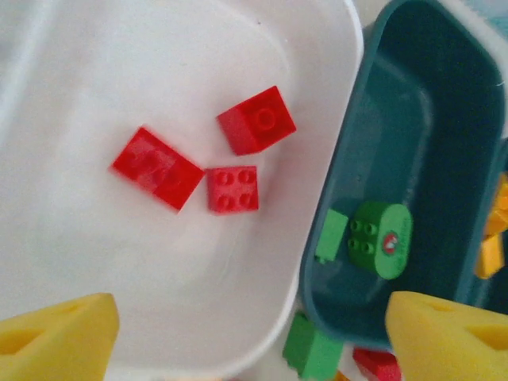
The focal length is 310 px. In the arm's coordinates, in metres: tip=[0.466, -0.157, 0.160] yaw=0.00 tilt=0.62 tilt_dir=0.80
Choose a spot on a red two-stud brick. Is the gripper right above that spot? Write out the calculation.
Red two-stud brick: pixel (233, 184)
Where the gripper would land: (163, 239)
Error right in the image ≈ 0.043 m
Error up in the image ≈ 0.037 m
Image right, in the arm's axes = (cos(yaw), sin(yaw)) = (cos(0.00), sin(0.00)) = (1.000, 0.000)
Image up, in the arm's axes = (-sin(yaw), cos(yaw)) = (0.000, 1.000)
Move = error right × image right + error up × image up = 0.043 × (1.000, 0.000) + 0.037 × (0.000, 1.000) = (0.043, 0.037) m
New position = tip + move = (0.466, -0.157) + (0.043, 0.037) = (0.509, -0.120) m
Distance to move = √(0.043² + 0.037²) = 0.057 m
Lined up (within 0.02 m)? 0.057 ≥ 0.02, so no
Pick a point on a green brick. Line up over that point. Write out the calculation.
Green brick: pixel (336, 221)
Where the gripper would land: (163, 239)
Error right in the image ≈ 0.132 m
Error up in the image ≈ 0.005 m
Image right, in the arm's axes = (cos(yaw), sin(yaw)) = (cos(0.00), sin(0.00)) = (1.000, 0.000)
Image up, in the arm's axes = (-sin(yaw), cos(yaw)) = (0.000, 1.000)
Move = error right × image right + error up × image up = 0.132 × (1.000, 0.000) + 0.005 × (0.000, 1.000) = (0.132, 0.005) m
New position = tip + move = (0.466, -0.157) + (0.132, 0.005) = (0.598, -0.152) m
Distance to move = √(0.132² + 0.005²) = 0.132 m
Lined up before the move (within 0.02 m)? 0.132 ≥ 0.02, so no
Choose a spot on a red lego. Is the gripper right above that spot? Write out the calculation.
Red lego: pixel (258, 122)
Where the gripper would land: (163, 239)
Error right in the image ≈ 0.051 m
Error up in the image ≈ 0.075 m
Image right, in the arm's axes = (cos(yaw), sin(yaw)) = (cos(0.00), sin(0.00)) = (1.000, 0.000)
Image up, in the arm's axes = (-sin(yaw), cos(yaw)) = (0.000, 1.000)
Move = error right × image right + error up × image up = 0.051 × (1.000, 0.000) + 0.075 × (0.000, 1.000) = (0.051, 0.075) m
New position = tip + move = (0.466, -0.157) + (0.051, 0.075) = (0.517, -0.082) m
Distance to move = √(0.051² + 0.075²) = 0.091 m
Lined up (within 0.02 m)? 0.091 ≥ 0.02, so no
